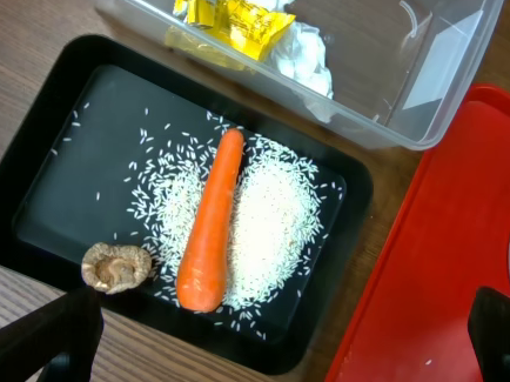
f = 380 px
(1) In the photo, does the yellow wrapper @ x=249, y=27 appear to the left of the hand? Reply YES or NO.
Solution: YES.
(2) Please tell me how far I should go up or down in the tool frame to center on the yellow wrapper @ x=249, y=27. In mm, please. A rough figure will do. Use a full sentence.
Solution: In the tool frame, the up-or-down offset from the tool line to the yellow wrapper @ x=249, y=27 is 43 millimetres up.
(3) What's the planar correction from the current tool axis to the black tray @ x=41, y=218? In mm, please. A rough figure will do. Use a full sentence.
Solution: To line the gripper up with the black tray @ x=41, y=218 in its own frame, it should move 204 millimetres to the left and 100 millimetres down.
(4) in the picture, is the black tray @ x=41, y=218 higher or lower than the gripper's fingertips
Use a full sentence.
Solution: In the picture, the black tray @ x=41, y=218 appears higher than the gripper's fingertips.
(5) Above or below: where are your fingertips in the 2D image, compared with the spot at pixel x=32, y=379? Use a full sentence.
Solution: The fingertips appear above the spot at pixel x=32, y=379 in the 2D image.
